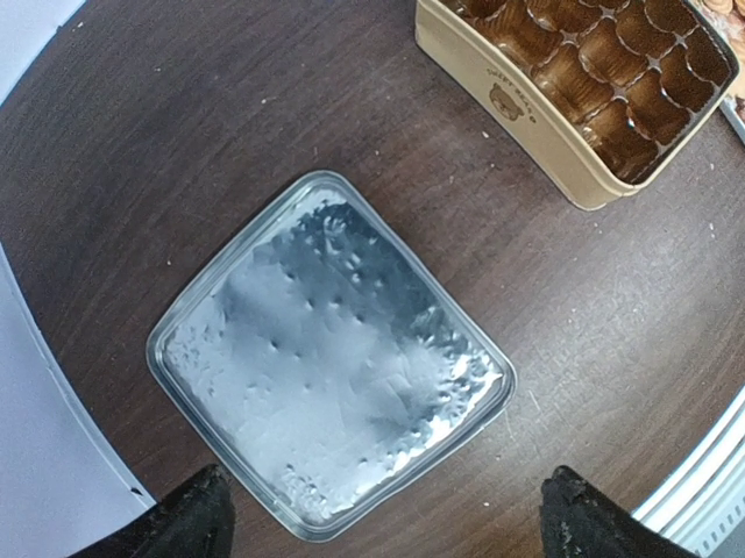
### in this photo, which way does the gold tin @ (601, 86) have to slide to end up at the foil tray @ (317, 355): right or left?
left

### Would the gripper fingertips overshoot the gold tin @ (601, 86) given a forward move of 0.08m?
no

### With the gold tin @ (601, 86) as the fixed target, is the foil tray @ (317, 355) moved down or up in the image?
up

